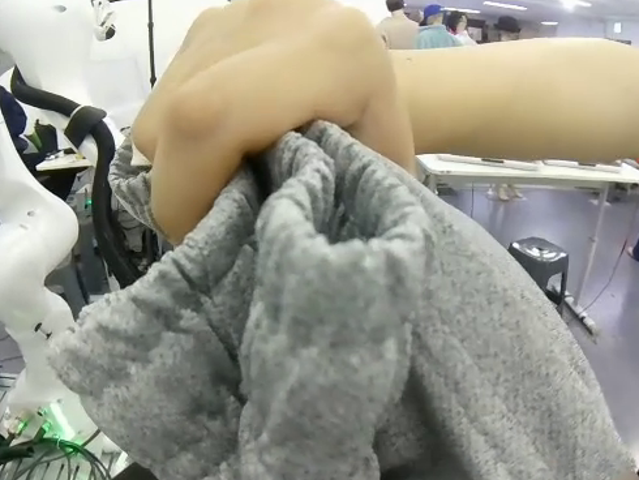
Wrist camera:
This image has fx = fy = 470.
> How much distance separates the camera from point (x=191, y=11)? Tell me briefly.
Point (x=191, y=11) sits about 3.45 m away.
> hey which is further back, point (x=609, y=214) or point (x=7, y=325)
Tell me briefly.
Point (x=609, y=214) is further.
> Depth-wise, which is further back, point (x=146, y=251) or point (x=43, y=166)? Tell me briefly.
Point (x=146, y=251) is farther.
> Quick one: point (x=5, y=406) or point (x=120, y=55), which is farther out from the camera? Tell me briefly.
The more distant is point (x=120, y=55).
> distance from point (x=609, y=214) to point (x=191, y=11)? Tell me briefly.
My estimate is 3.96 m.
